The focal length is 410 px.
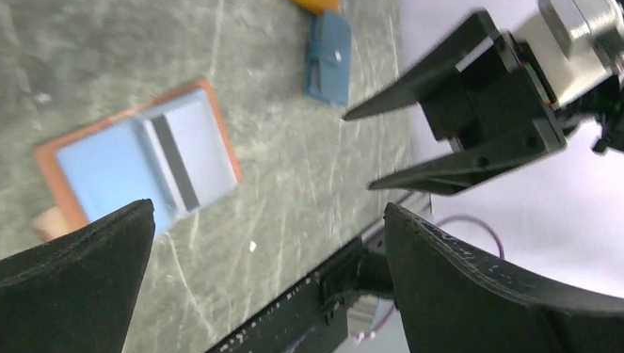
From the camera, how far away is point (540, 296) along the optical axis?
7.0 centimetres

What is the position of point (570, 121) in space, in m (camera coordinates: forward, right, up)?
(0.321, 0.197, 0.042)

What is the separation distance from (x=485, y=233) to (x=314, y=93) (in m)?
0.50

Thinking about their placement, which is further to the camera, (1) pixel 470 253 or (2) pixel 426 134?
(2) pixel 426 134

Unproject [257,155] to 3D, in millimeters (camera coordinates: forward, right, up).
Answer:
(430, -59, 22)

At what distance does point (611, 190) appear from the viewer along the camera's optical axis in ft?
2.15

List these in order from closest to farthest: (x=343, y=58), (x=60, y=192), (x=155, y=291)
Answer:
(x=60, y=192) < (x=155, y=291) < (x=343, y=58)

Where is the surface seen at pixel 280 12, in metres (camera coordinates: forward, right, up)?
(0.448, -0.036, 0.184)

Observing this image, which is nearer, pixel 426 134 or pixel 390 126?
pixel 390 126

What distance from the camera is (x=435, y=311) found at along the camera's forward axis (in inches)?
3.95

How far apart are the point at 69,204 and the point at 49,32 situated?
118mm

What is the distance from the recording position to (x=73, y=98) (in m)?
0.28

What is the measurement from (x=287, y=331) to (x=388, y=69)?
43.3cm

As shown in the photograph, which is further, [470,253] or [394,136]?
[394,136]

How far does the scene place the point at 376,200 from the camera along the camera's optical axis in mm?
654

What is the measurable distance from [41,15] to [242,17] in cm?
19.2

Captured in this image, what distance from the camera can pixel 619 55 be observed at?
234 mm

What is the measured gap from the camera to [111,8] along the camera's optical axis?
29.3cm

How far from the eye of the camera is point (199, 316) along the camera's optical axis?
37.7 cm

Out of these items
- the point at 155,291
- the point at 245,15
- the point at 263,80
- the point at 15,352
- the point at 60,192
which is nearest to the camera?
the point at 15,352

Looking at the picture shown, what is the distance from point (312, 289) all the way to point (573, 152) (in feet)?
1.56

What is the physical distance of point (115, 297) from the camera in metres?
0.11

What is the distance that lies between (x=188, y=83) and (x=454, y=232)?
64.8 centimetres
